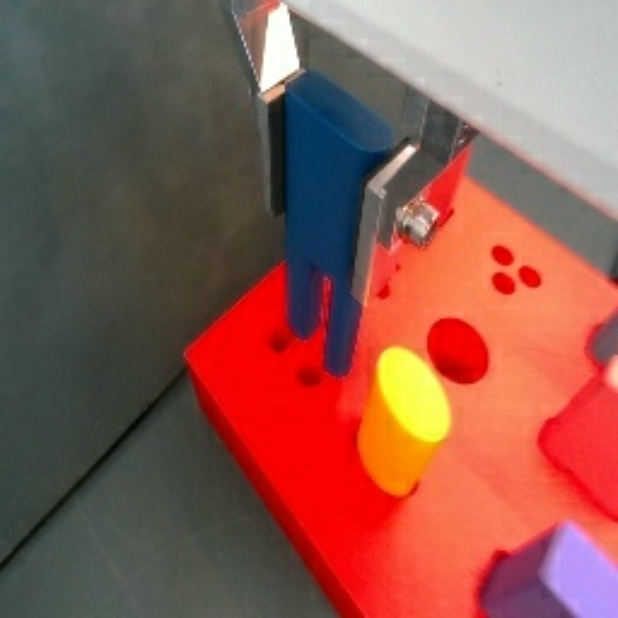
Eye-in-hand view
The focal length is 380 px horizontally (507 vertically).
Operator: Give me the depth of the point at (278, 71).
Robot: 5.0 in
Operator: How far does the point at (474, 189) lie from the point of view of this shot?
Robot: 11.4 in
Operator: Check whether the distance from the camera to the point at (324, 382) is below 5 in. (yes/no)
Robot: No
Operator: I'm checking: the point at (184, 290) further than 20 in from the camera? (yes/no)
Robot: No
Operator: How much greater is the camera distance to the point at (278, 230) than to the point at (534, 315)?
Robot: 2.7 in
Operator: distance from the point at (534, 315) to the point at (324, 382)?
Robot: 5.4 in
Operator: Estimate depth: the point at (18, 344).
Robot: 8.0 in
